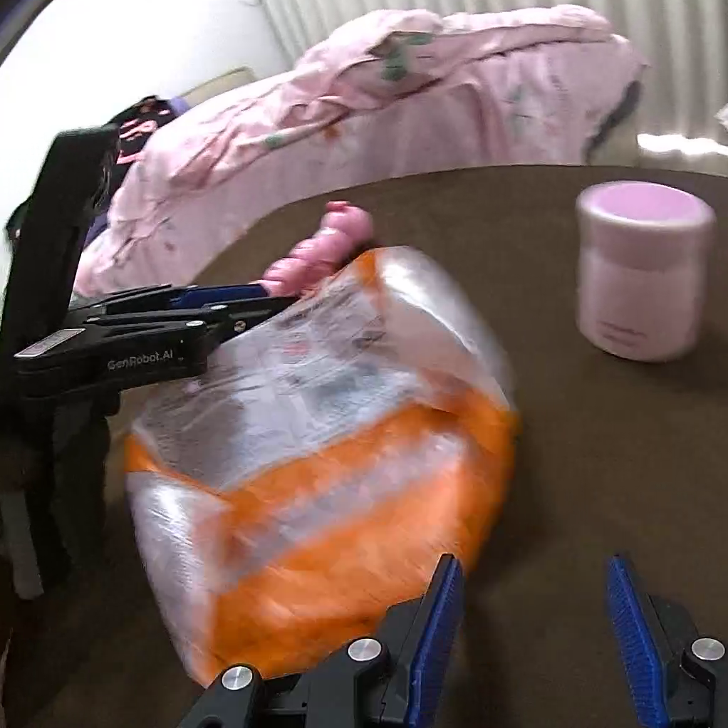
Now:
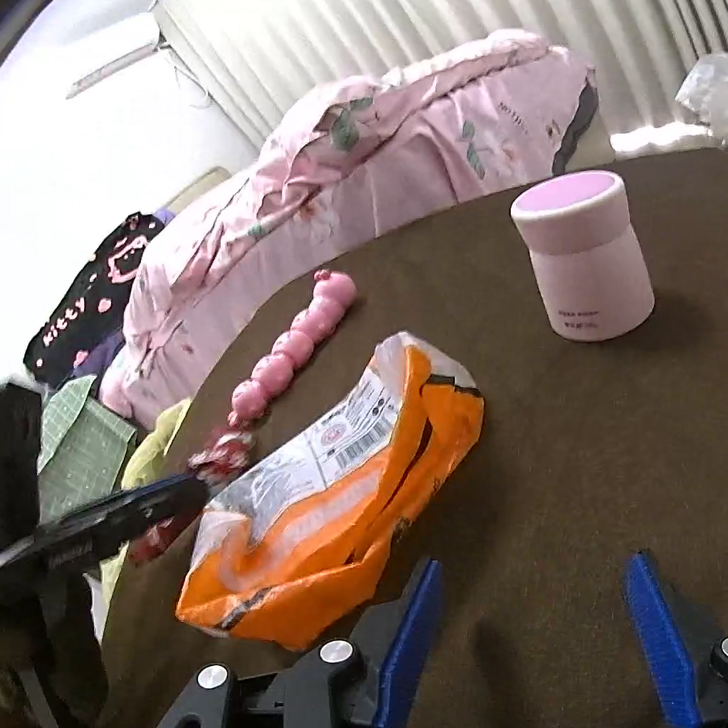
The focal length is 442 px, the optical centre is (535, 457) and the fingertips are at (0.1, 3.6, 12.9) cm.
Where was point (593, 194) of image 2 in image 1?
[671, 215]
